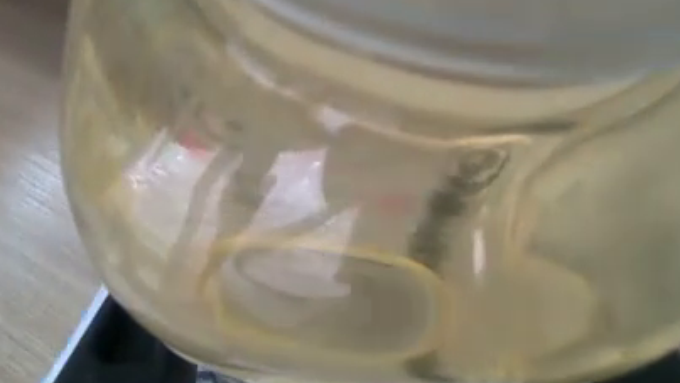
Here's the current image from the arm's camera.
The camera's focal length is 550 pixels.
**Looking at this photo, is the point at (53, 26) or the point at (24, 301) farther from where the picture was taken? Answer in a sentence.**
Ranking the point at (53, 26) and the point at (24, 301) by depth, the farther comes out as the point at (53, 26).

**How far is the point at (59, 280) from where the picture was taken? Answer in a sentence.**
The depth of the point at (59, 280) is 376 millimeters.

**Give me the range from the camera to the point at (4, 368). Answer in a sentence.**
The range from the camera to the point at (4, 368) is 342 millimeters.

